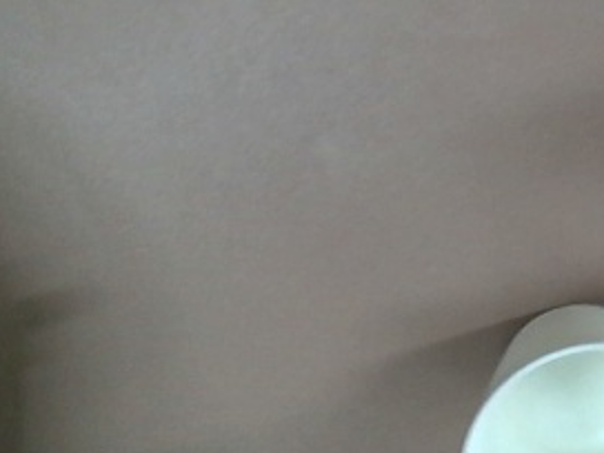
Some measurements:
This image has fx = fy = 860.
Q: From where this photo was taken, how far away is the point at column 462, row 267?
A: Roughly 304mm
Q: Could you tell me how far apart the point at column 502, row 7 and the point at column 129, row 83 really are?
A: Roughly 136mm
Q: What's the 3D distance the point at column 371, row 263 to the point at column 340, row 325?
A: Roughly 26mm
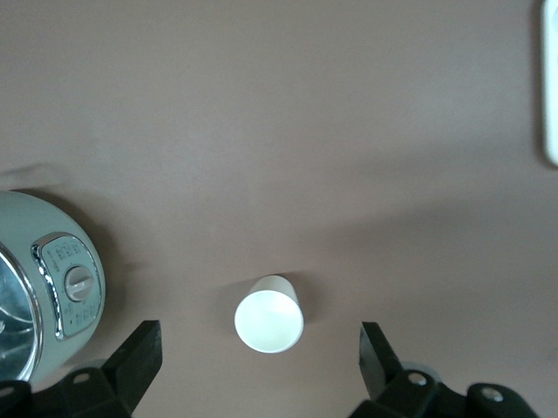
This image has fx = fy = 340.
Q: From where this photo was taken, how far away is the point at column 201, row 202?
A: Roughly 452mm
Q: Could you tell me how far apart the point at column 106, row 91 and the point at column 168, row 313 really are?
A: Roughly 311mm
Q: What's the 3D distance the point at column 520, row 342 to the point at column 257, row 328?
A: Roughly 367mm
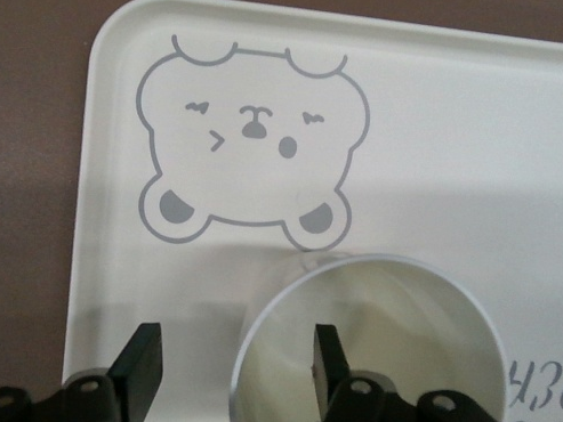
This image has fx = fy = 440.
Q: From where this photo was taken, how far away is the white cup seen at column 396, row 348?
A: Roughly 196mm
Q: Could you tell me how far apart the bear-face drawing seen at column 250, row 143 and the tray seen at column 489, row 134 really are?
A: Roughly 114mm
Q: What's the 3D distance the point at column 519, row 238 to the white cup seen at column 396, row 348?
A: Roughly 81mm
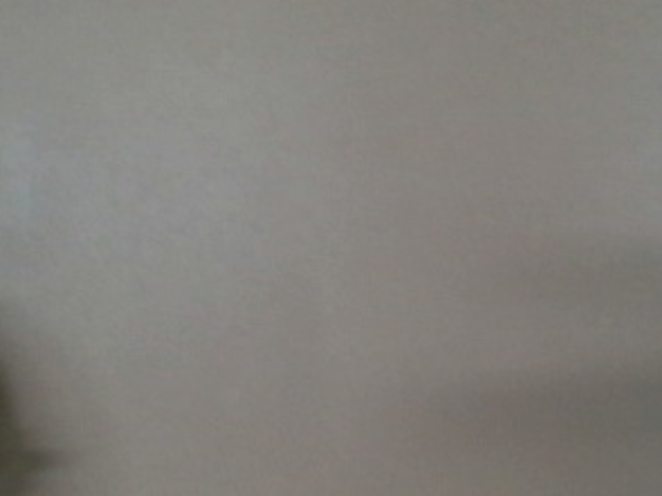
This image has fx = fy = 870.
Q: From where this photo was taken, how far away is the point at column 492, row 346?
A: Roughly 522mm
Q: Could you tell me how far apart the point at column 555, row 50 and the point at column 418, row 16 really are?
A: Roughly 84mm
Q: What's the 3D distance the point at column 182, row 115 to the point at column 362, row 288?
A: Roughly 150mm
